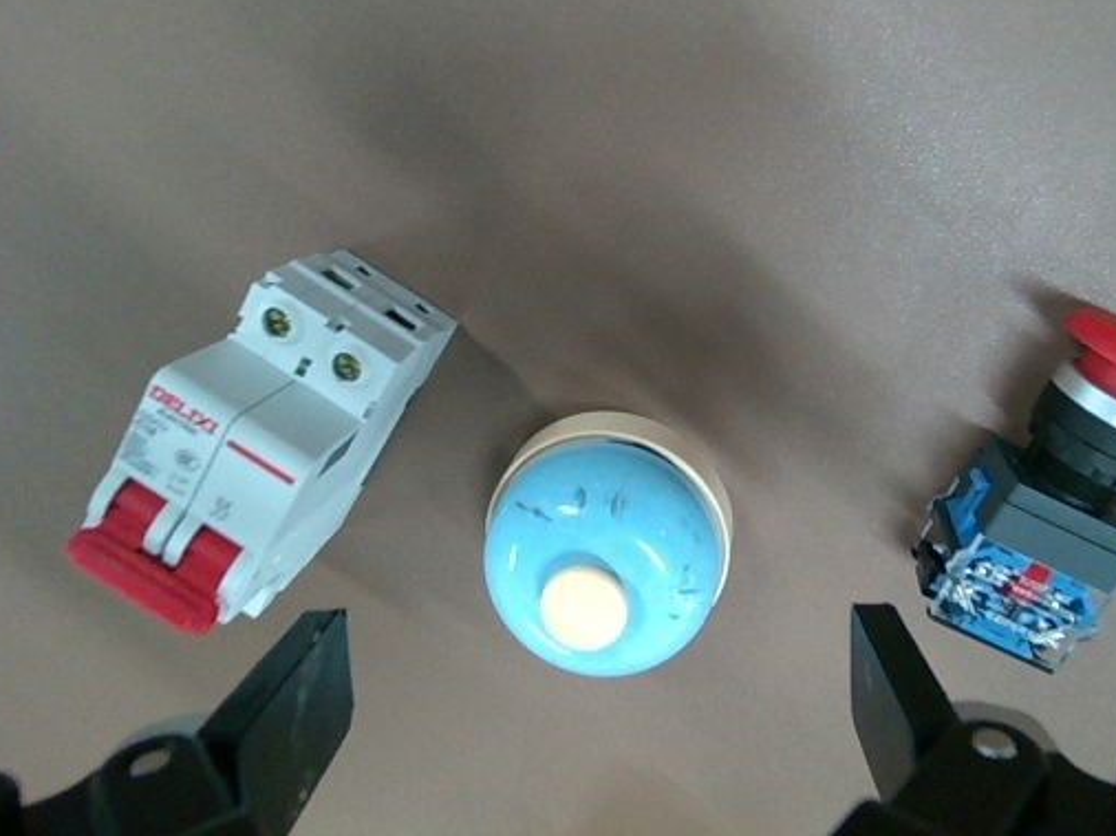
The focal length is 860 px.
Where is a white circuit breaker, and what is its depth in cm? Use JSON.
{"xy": [252, 437], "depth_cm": 16.3}
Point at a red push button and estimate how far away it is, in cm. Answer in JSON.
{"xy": [1077, 490], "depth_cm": 18.7}
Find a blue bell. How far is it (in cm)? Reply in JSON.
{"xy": [605, 545], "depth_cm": 19.3}
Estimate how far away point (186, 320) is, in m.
0.230
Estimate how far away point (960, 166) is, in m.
0.198
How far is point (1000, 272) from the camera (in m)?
0.202
